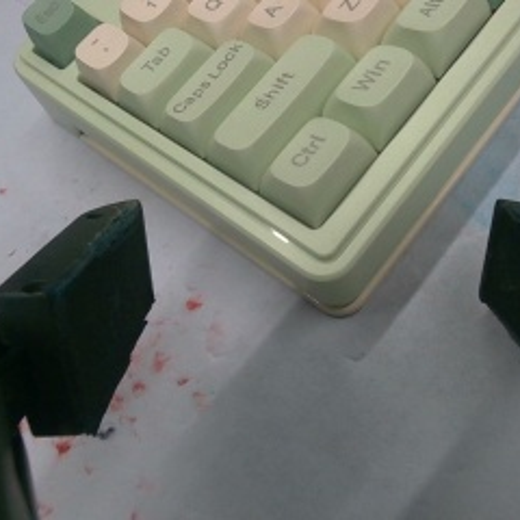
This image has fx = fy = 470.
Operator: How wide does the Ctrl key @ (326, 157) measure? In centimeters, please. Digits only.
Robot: 2.1
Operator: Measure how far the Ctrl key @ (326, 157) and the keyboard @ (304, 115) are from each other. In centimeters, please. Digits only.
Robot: 1.7
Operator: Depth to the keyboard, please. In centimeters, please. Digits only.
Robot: 11.1
